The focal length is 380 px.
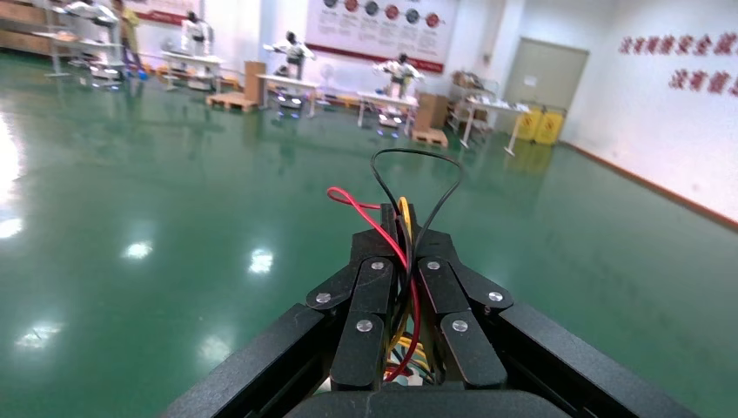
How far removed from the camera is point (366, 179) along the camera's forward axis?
4.08 m

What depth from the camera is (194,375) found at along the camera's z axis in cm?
155.0
